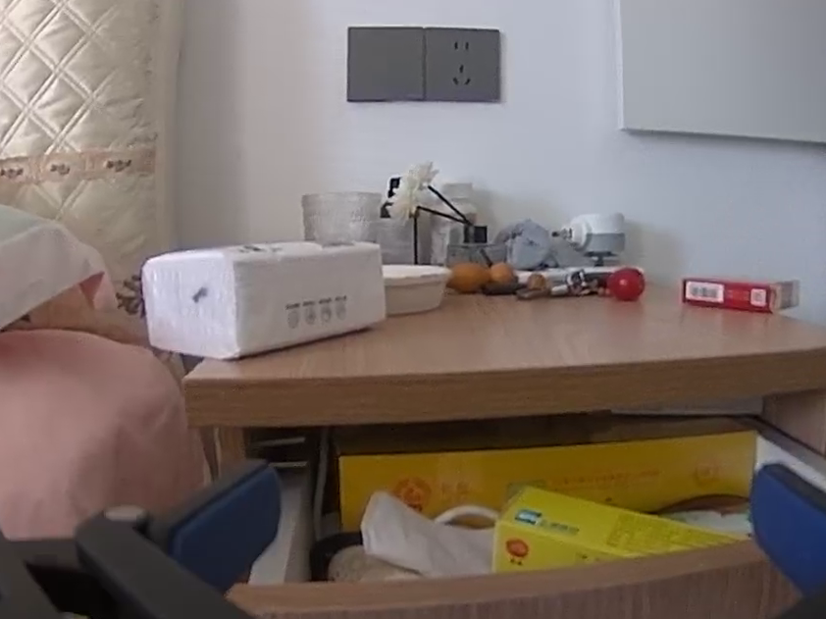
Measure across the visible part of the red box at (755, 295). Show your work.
Actual size ≈ 9.7 cm
Edge pixels: (681, 292), (798, 298)
Apparent size = √((798 − 681)² + (298 − 292)²) = 117 px
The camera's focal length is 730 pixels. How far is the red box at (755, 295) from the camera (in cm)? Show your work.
Distance from the camera = focal length × actual size / apparent size = 730 × 9.7 / 117 = 60.5 cm
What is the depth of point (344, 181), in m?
0.77
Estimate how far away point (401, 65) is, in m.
0.77
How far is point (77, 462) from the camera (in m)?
0.35
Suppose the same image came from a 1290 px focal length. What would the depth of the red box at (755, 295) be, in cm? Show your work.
Distance from the camera = focal length × actual size / apparent size = 1290 × 9.7 / 117 = 106.9 cm
